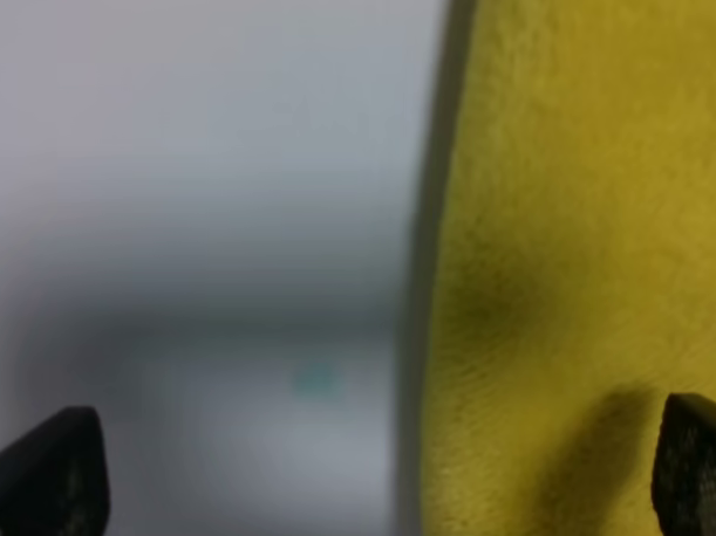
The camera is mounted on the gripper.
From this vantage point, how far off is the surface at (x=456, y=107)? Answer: About 113 mm
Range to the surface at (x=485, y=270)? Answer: About 120 mm
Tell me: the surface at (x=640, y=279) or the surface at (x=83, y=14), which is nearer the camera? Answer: The surface at (x=83, y=14)
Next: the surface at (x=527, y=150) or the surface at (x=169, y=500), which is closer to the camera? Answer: The surface at (x=527, y=150)
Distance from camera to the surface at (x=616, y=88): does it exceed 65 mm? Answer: Yes
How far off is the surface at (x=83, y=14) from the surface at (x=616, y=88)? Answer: About 79 mm
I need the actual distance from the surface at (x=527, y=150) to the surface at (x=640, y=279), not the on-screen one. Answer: About 32 mm
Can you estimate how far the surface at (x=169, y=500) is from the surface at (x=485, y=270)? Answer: About 77 mm
